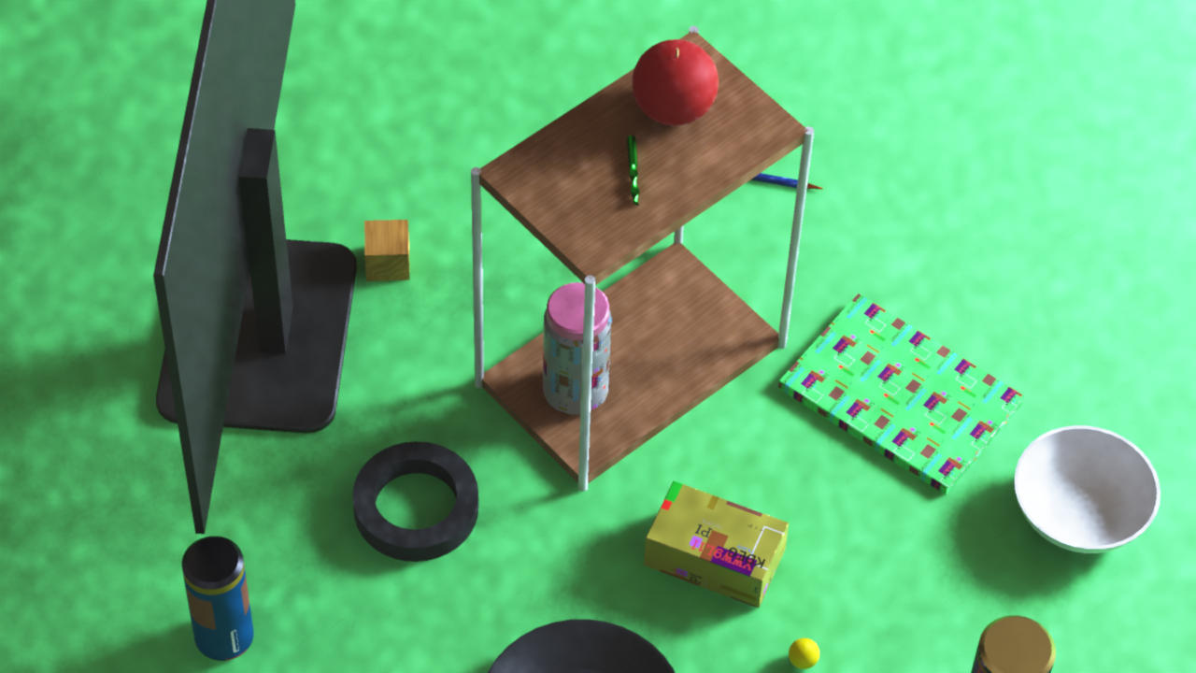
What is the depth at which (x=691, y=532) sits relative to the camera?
2.71 meters

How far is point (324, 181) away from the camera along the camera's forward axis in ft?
9.82

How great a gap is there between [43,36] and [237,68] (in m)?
0.56

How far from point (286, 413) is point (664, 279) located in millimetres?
392

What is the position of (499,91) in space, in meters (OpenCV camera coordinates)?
(-0.101, -0.250, 3.066)

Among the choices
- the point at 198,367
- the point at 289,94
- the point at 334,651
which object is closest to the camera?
the point at 198,367

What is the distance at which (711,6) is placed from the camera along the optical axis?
3139mm

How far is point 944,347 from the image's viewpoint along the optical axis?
2.88 m

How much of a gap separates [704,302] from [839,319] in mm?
131

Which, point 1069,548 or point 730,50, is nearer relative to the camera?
point 1069,548

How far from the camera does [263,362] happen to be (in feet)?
9.36

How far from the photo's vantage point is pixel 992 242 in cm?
296.9

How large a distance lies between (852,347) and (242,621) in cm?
65.1

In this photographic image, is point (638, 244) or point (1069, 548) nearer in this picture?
point (638, 244)

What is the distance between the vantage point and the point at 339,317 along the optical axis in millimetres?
2886

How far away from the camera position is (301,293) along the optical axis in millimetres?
2900

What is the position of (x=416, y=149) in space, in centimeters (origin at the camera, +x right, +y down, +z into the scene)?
(-18.3, -18.8, 302.0)
